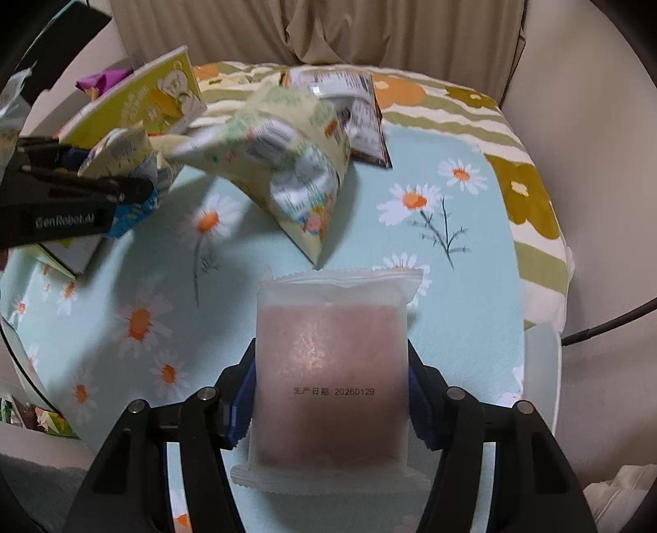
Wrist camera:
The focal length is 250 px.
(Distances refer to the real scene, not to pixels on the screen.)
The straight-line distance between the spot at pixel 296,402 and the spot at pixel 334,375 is 1.8 cm.
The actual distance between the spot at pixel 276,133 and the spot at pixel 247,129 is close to 1.6 cm.
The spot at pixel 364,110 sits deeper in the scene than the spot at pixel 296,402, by 9.7 cm.
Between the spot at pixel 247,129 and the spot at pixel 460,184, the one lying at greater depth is the spot at pixel 460,184.
